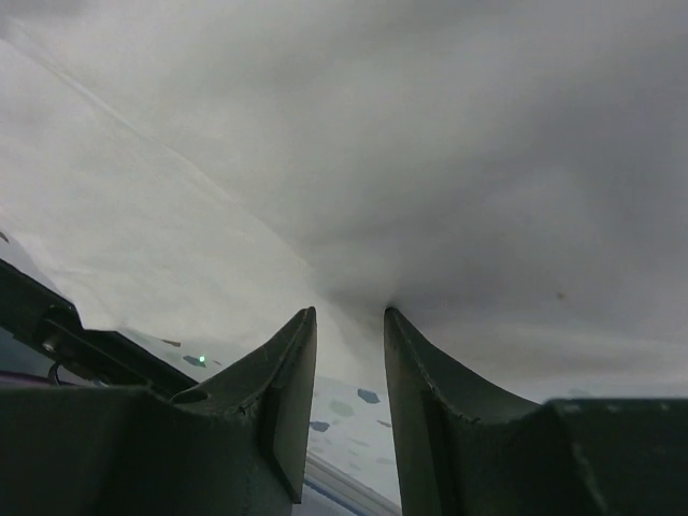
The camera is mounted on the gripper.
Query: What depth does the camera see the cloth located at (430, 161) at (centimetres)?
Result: 10.8
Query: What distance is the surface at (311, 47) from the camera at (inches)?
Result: 3.8
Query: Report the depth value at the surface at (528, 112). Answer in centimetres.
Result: 9.1
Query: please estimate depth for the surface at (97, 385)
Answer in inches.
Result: 12.1
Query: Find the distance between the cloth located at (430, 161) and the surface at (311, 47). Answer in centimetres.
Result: 3.9
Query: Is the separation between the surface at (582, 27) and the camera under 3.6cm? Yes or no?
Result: No.
